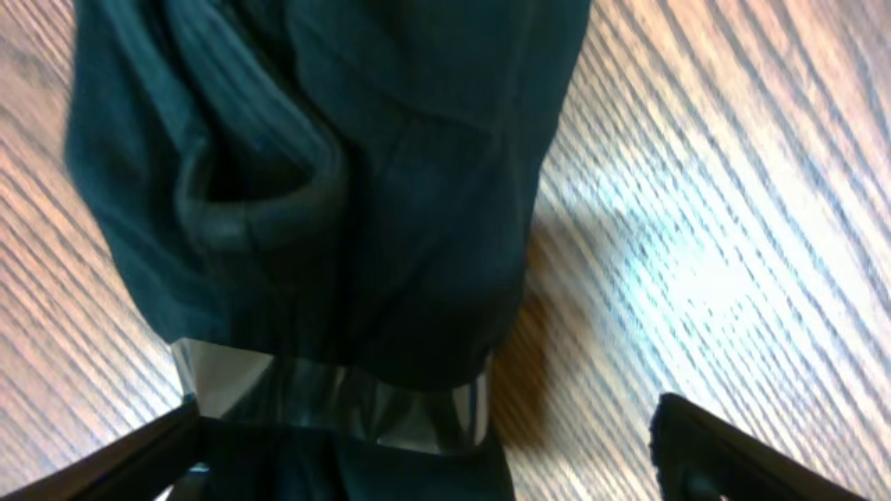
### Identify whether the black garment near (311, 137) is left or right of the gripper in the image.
Left.

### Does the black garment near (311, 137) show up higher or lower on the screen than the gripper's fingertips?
Higher.

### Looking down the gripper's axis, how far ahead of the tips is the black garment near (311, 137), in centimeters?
~3.7 cm.

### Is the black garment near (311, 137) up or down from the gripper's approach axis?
Up.

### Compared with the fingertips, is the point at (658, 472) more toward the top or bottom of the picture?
Bottom.

